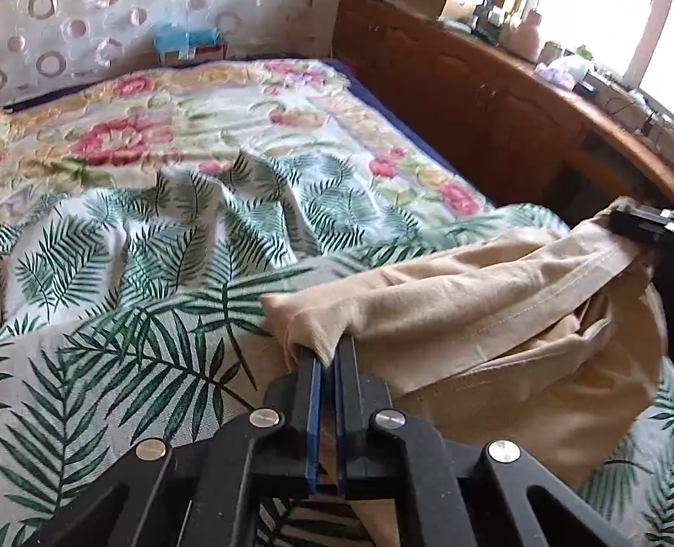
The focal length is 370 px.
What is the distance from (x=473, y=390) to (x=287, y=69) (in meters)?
1.251

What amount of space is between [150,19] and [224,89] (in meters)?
0.848

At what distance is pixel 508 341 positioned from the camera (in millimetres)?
128

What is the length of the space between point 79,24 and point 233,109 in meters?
1.085

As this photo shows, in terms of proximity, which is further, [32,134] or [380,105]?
[380,105]

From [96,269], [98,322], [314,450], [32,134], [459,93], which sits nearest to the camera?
[314,450]

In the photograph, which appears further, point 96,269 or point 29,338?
point 96,269

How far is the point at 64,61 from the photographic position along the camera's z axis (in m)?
1.099

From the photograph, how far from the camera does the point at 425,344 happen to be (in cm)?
12.1

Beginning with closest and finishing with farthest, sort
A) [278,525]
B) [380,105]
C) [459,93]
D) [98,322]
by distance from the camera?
[278,525] < [98,322] < [380,105] < [459,93]

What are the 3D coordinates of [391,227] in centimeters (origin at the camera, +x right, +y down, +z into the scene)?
(10.0, -8.3, 66.7)

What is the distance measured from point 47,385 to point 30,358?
21 mm

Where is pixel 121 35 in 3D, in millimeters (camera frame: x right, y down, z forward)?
(-975, -1071, 1187)

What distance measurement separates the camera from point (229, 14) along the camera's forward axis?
4.522 ft

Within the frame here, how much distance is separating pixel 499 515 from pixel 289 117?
0.966 m

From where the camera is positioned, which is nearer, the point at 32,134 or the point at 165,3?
the point at 32,134

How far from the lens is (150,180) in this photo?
610 mm

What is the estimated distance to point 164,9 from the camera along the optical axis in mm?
1208

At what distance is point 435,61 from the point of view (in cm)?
129.6

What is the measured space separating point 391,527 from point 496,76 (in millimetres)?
1397

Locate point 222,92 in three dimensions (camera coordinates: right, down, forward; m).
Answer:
(-0.329, -0.518, 0.925)

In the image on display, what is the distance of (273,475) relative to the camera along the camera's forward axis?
6.3cm

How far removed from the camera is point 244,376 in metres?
0.177
